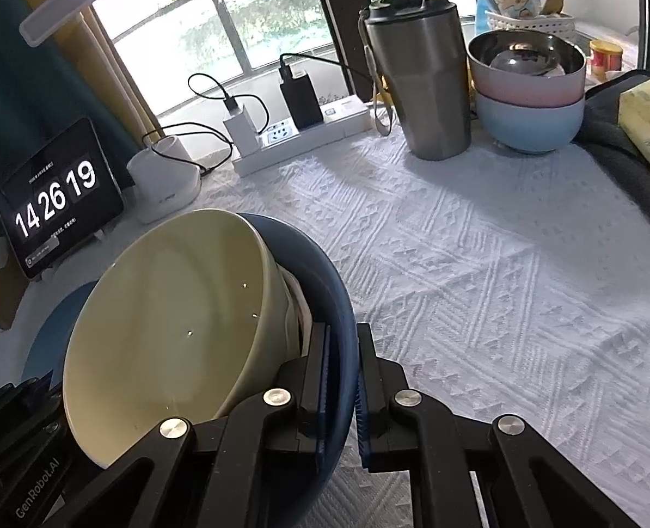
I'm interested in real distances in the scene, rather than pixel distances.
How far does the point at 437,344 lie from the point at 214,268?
141 mm

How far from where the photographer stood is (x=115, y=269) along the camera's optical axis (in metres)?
0.154

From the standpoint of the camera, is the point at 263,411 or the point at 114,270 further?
the point at 114,270

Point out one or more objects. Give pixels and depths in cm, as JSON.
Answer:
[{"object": "steel tumbler", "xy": [419, 78], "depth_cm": 25.2}, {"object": "white tablecloth", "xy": [504, 279], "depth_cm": 21.0}]

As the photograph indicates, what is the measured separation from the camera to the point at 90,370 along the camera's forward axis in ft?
0.425

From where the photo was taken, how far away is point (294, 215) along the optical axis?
32.8 cm

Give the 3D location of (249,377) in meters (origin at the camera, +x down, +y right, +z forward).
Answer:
(0.033, -0.022, 0.091)

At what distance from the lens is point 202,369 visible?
15.8cm

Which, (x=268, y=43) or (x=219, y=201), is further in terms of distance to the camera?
(x=268, y=43)

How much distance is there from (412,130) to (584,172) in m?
0.180

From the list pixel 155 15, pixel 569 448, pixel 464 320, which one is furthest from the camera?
pixel 155 15

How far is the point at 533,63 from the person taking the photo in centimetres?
23.7

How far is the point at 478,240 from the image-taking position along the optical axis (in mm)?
238

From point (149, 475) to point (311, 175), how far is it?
1.128 feet

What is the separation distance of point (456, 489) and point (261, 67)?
2.057 meters

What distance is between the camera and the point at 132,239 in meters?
0.398

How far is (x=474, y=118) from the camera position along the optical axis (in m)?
0.340

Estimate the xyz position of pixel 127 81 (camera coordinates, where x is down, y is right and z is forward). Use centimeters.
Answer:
(-26.2, -29.7, 37.7)
